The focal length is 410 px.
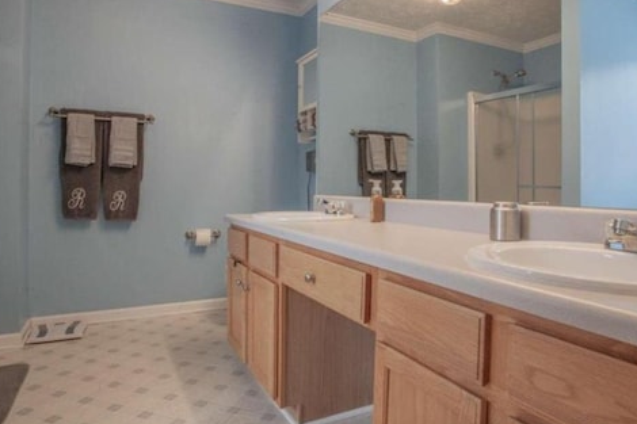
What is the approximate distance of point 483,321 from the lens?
67 centimetres

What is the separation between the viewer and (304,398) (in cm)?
155

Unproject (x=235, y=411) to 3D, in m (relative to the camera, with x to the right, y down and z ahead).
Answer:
(-0.33, 0.80, 1.68)

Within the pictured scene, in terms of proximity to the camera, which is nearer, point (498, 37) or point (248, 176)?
point (498, 37)

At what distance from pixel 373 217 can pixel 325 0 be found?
52.4 inches

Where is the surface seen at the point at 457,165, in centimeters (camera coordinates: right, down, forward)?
(51, -17, 149)

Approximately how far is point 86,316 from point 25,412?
3.68 ft

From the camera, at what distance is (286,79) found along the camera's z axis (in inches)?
127

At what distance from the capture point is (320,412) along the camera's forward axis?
1596 millimetres

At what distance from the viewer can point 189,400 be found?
1.77 metres

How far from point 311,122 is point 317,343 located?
1563 millimetres

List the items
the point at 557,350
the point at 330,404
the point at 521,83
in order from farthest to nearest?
the point at 330,404, the point at 521,83, the point at 557,350

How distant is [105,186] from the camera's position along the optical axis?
2698 mm

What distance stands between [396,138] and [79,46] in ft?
7.21

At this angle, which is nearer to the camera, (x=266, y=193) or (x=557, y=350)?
(x=557, y=350)

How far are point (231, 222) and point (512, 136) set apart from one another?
1.31m

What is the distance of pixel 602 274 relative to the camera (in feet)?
2.79

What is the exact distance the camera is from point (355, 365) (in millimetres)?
1663

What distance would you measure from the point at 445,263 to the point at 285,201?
2.56 metres

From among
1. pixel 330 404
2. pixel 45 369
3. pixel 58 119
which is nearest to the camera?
pixel 330 404

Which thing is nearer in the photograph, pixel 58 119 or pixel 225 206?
pixel 58 119

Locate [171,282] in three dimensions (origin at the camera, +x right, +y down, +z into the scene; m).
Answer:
(-1.05, 0.50, 2.98)

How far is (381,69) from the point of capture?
71.9 inches
